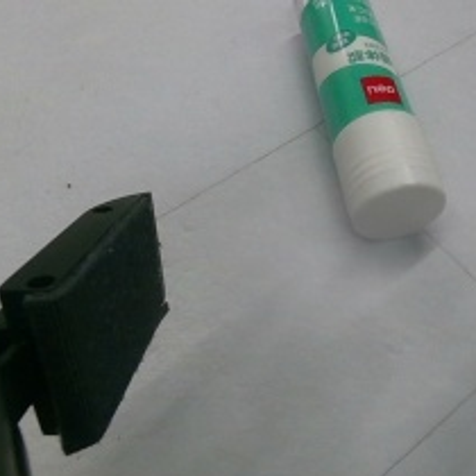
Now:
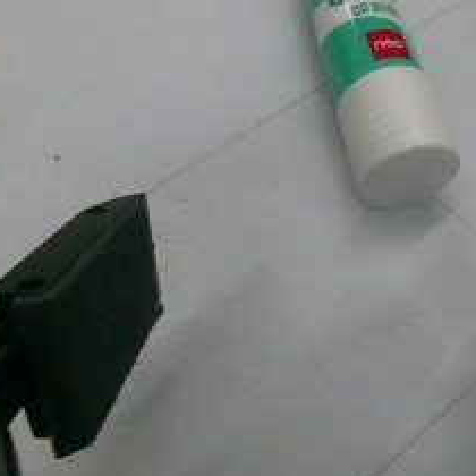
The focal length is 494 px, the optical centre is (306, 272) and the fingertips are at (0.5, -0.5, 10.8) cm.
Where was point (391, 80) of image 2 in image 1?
[382, 123]
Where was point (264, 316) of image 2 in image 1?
[261, 339]
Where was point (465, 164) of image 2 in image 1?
[452, 200]
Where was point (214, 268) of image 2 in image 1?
[214, 293]
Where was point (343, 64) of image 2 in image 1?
[339, 106]
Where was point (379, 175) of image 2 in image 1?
[371, 210]
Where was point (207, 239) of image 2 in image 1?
[208, 265]
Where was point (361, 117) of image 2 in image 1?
[355, 155]
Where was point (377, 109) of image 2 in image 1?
[370, 149]
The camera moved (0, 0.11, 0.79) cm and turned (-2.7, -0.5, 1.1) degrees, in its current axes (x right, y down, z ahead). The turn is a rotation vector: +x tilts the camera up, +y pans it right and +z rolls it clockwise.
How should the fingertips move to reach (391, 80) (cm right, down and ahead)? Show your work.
In image 1: (382, 123)
Lens distortion: small, but the parallax is too slight for a reliable depth
Estimated depth ≈ 11.9 cm
Right of the camera = (x - centre x) · depth / focal length = (391 - 306) · 11.9 / 494 = 2.0 cm
Down from the camera = (y - centre y) · depth / focal length = (80 - 272) · 11.9 / 494 = -4.6 cm
Offset = (right, down, depth) - fingertips = (2.0, -4.6, 11.9) - (0.5, -0.5, 10.8) = (1.5, -4.1, 1.1) cm
Would closing now pinch that exact spot? no
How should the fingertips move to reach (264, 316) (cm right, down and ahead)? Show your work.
In image 1: (261, 339)
Lens distortion: small
With the camera's turn undone = (261, 339) rotated by (2.7, 0.5, -1.1) degrees = (267, 316)
Disparity in x = 267 - 264 = 3 px, too small to triangulate
Estimated depth ≈ 11.8 cm
Right of the camera = (x - centre x) · depth / focal length = (264 - 306) · 11.8 / 494 = -1.0 cm
Down from the camera = (y - centre y) · depth / focal length = (316 - 272) · 11.8 / 494 = 1.1 cm
Offset = (right, down, depth) - fingertips = (-1.0, 1.1, 11.8) - (0.5, -0.5, 10.8) = (-1.5, 1.6, 1.0) cm
Would closing now pinch that exact spot? maybe
